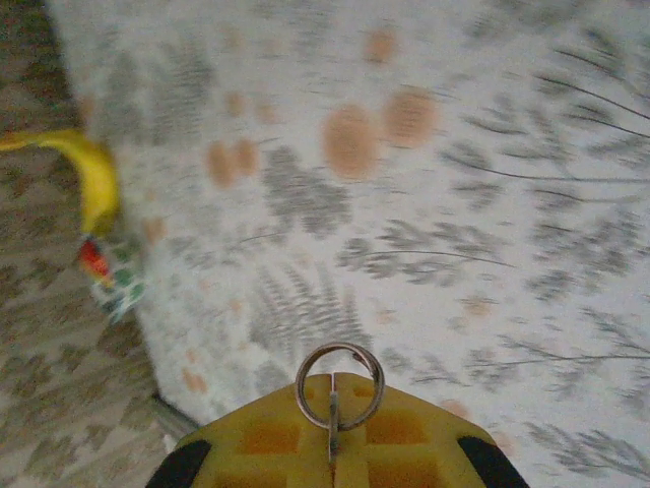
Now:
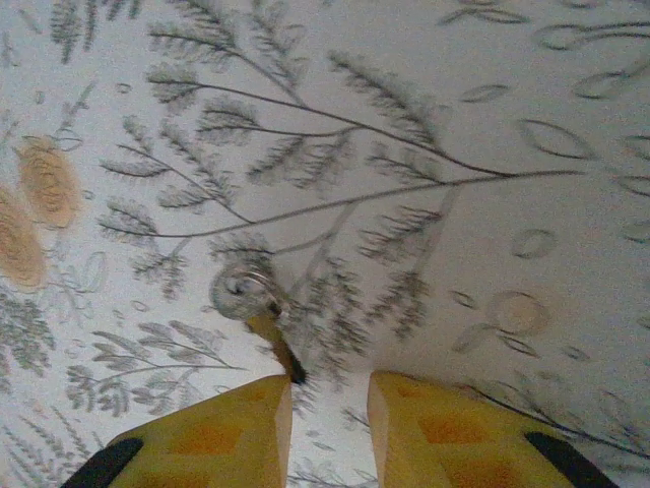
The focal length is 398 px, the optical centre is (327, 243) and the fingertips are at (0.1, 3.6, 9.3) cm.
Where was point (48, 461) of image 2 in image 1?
[290, 298]
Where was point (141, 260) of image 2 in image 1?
[463, 182]
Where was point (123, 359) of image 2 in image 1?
[407, 242]
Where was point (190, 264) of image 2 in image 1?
[505, 193]
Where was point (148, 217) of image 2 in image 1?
[487, 157]
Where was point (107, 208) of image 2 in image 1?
[453, 144]
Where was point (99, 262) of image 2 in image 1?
[424, 176]
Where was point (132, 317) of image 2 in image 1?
[432, 216]
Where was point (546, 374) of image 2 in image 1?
out of view
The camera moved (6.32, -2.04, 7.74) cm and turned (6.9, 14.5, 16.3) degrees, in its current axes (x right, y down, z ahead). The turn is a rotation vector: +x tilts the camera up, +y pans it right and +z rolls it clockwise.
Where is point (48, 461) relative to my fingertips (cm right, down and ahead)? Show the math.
Same point in image 1: (290, 298)
Lens distortion: small
Without the rotation = (290, 298) rotated by (-6.9, -14.5, -16.3) degrees = (209, 376)
Parallax in x = 209 - 48 = 161 px
Pixels from centre = 209 - 327 = -118 px
Depth = (focal length × move right - pixels from centre × move ahead) / parallax = (398 × 6.32 - (-118) × 7.74) / 161 = (2515.36 - (-913.32)) / 161 = 3428.68 / 161 = 21.3 cm
Right of the camera ≈ -15.2 cm
Down from the camera ≈ 11.8 cm
From the fingertips = (right, down, depth) - fingertips = (-15.2, 11.8, 21.3) - (0.1, 3.6, 9.3) = (-15.3, 8.2, 12.0) cm
Between the fingers? no
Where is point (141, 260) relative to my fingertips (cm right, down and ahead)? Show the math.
Same point in image 1: (463, 182)
Lens distortion: small
Without the rotation = (463, 182) rotated by (-6.9, -14.5, -16.3) degrees = (343, 212)
Parallax in x = 343 - 141 = 202 px
Pixels from centre = 343 - 327 = 16 px
Depth = (focal length × move right - pixels from centre × move ahead) / parallax = (398 × 6.32 - 16 × 7.74) / 202 = (2515.36 - 123.84) / 202 = 2391.52 / 202 = 11.8 cm
Right of the camera = (x - centre x) × depth / focal length = (141 - 327) × 11.8 / 398 = -5.5 cm
Down from the camera = (y - centre y) × depth / focal length = (260 - 243) × 11.8 / 398 = 0.5 cm
From the fingertips = (right, down, depth) - fingertips = (-5.5, 0.5, 11.8) - (0.1, 3.6, 9.3) = (-5.6, -3.1, 2.5) cm
Between the fingers? no
